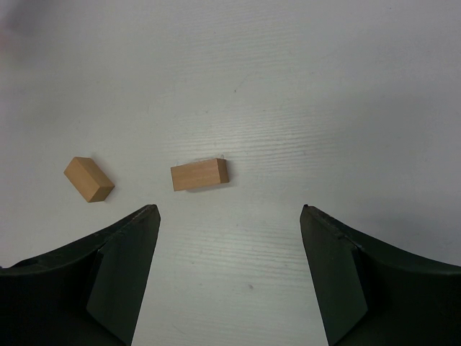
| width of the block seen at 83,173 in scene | 3.2cm |
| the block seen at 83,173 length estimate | 5.6cm |
